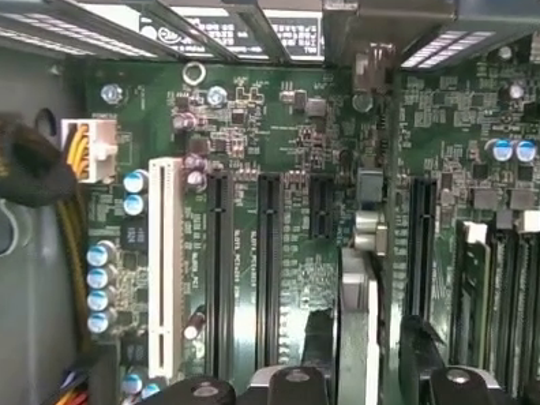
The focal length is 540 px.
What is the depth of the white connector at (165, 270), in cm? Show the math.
Actual span ≈ 8.6 cm
Endpoints: (165, 158), (165, 377)
Apparent span = 377 - 158 = 219 px
Distance = focal length · actual span / apparent span = 540 · 8.6 / 219 = 21.2 cm
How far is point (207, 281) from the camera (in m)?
0.219
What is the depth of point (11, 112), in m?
0.176
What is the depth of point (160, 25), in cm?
13.6
